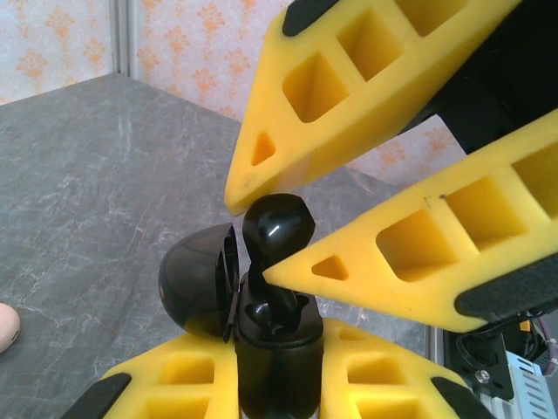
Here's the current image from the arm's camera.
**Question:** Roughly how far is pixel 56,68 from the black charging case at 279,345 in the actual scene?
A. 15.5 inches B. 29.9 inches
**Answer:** B

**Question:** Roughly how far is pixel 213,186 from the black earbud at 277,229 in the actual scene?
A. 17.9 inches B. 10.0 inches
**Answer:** A

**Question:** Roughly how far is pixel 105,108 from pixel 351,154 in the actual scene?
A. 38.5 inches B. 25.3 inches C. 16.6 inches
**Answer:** B

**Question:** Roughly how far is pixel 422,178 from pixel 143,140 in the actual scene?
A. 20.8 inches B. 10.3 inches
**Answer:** A

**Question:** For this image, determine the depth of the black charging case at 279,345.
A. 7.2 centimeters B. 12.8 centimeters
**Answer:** A

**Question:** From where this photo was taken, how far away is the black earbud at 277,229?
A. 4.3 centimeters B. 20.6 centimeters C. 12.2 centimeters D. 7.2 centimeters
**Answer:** D

